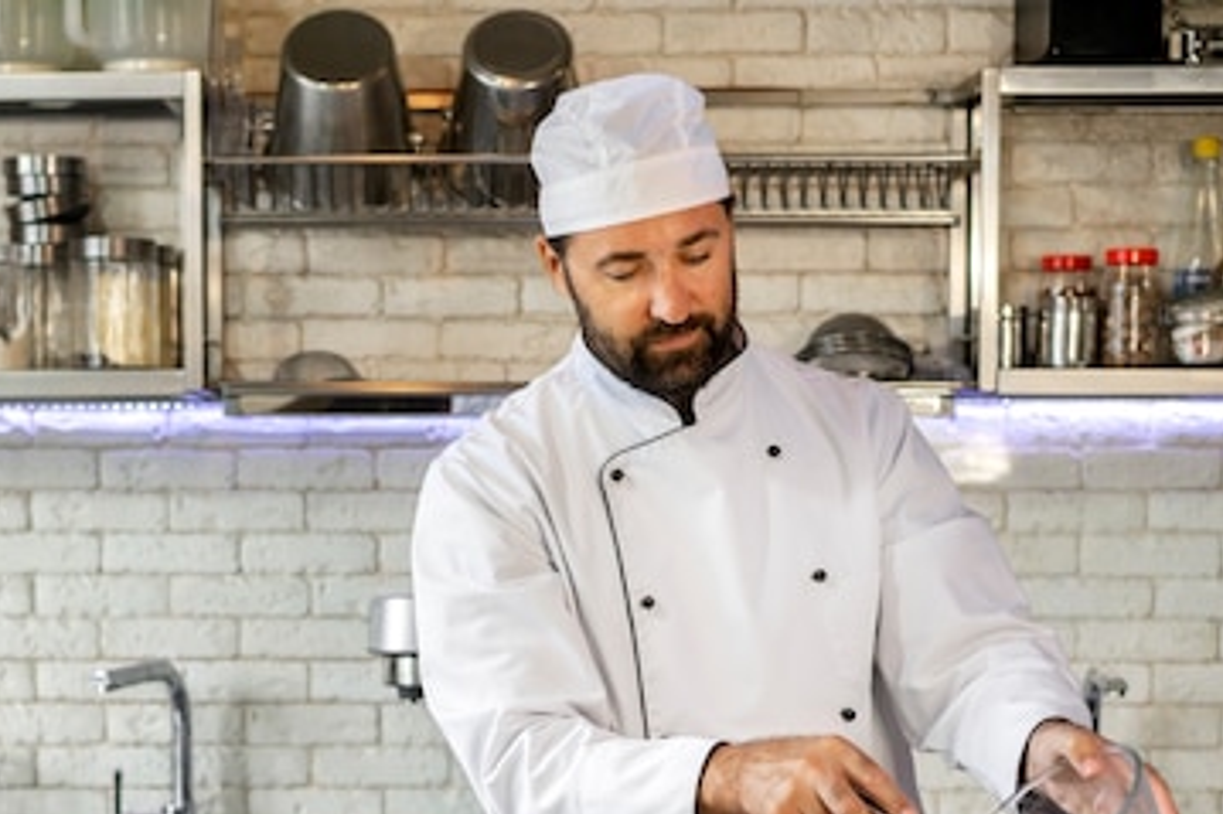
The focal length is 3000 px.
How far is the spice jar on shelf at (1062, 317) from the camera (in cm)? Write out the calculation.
Edge pixels: (1068, 252), (1066, 368)
Physical size ≈ 19.9 cm
Size in pixels = √((1068 - 1066)² + (368 - 252)²) = 116 px
Depth = focal length × physical size / size in pixels = 3000 × 19.9 / 116 = 514.7 cm
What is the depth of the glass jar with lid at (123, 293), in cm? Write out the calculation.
Edge pixels: (123, 235), (123, 369)
Physical size ≈ 23.2 cm
Size in pixels = 369 - 235 = 134 px
Depth = focal length × physical size / size in pixels = 3000 × 23.2 / 134 = 519.4 cm
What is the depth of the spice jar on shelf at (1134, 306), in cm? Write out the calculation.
Edge pixels: (1134, 245), (1133, 367)
Physical size ≈ 21.1 cm
Size in pixels = √((1134 - 1133)² + (367 - 245)²) = 122 px
Depth = focal length × physical size / size in pixels = 3000 × 21.1 / 122 = 518.9 cm
